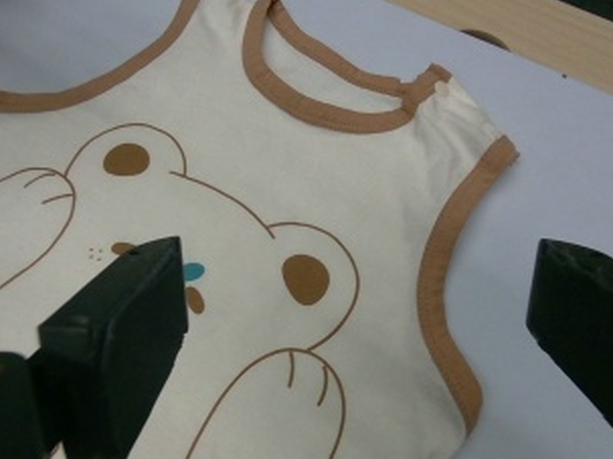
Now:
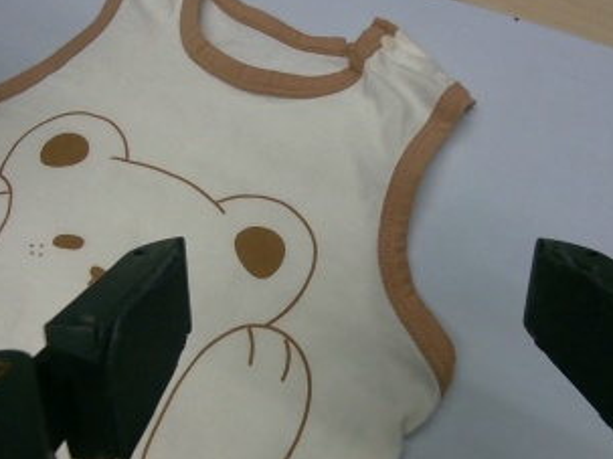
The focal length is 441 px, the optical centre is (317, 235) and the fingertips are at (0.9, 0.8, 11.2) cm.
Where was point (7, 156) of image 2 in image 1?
[72, 160]
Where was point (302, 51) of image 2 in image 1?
[358, 87]
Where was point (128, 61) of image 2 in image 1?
[191, 79]
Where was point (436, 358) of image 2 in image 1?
[464, 400]
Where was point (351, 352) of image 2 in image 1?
[384, 385]
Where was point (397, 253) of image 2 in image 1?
[434, 295]
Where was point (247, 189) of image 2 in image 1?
[297, 217]
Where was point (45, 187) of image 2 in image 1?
[106, 194]
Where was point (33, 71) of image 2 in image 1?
[102, 80]
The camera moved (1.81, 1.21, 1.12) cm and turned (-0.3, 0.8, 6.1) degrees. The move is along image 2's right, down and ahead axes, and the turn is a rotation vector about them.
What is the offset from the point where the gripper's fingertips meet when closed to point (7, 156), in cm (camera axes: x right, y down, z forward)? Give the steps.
Match in image 1: (72, 160)
Lens distortion: small
Corrected for the turn = (72, 160) rotated by (0.3, -0.8, -6.1) degrees = (57, 184)
Parallax in x = 57 - 7 = 50 px
Pixels from centre = 57 - 317 = -260 px
Depth = (focal length * move right - pixels from centre * move ahead) / parallax = (441 * 1.81 - (-260) * 1.12) / 50 = (798.21 - (-291.2)) / 50 = 1089.41 / 50 = 21.8 cm
Right of the camera ≈ -15.5 cm
Down from the camera ≈ -3.9 cm
From the fingertips = (right, down, depth) - fingertips = (-15.5, -3.9, 21.8) - (0.9, 0.8, 11.2) = (-16.4, -4.7, 10.6) cm
Would closing now pinch that exact spot? no
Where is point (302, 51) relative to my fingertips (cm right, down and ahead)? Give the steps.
Match in image 1: (358, 87)
Lens distortion: small
Corrected for the turn = (358, 87) rotated by (0.3, -0.8, -6.1) degrees = (336, 81)
Parallax in x = 336 - 302 = 34 px
Pixels from centre = 336 - 317 = 19 px
Depth = (focal length * move right - pixels from centre * move ahead) / parallax = (441 * 1.81 - 19 * 1.12) / 34 = (798.21 - 21.28) / 34 = 776.93 / 34 = 22.9 cm
Right of the camera = (x - centre x) * depth / focal length = (302 - 317) * 22.9 / 441 = -0.8 cm
Down from the camera = (y - centre y) * depth / focal length = (51 - 235) * 22.9 / 441 = -9.6 cm
From the fingertips = (right, down, depth) - fingertips = (-0.8, -9.6, 22.9) - (0.9, 0.8, 11.2) = (-1.7, -10.4, 11.7) cm
Would closing now pinch that exact spot? no
